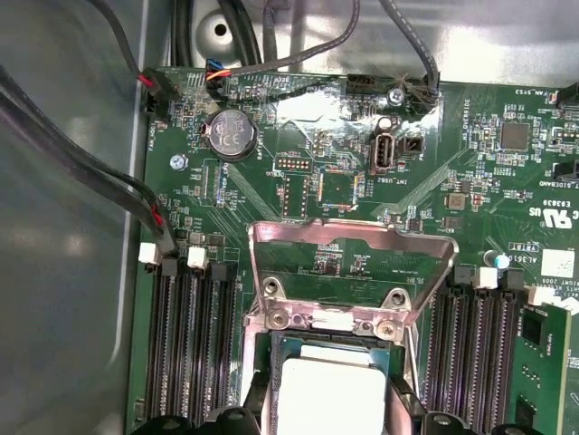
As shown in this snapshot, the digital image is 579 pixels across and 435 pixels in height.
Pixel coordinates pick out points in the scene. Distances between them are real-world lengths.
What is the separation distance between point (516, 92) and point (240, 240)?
137 mm

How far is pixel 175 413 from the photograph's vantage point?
0.162 m

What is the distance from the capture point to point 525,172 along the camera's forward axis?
0.512 feet

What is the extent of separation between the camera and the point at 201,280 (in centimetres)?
15.6

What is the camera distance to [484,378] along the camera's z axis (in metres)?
0.159

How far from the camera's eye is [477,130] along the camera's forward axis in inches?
6.13

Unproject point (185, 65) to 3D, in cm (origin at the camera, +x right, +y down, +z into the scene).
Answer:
(-4.7, -7.1, 16.0)

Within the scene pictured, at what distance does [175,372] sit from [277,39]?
0.158 meters

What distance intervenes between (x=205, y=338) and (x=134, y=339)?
33 millimetres

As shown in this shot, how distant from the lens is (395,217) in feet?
0.519

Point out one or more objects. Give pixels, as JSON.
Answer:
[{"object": "cpu cover", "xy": [354, 236]}]

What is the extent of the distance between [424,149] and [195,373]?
143 millimetres

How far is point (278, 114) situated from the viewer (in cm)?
15.6

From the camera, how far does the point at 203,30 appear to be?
161 millimetres

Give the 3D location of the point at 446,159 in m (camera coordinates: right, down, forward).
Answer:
(0.068, -0.028, 0.156)
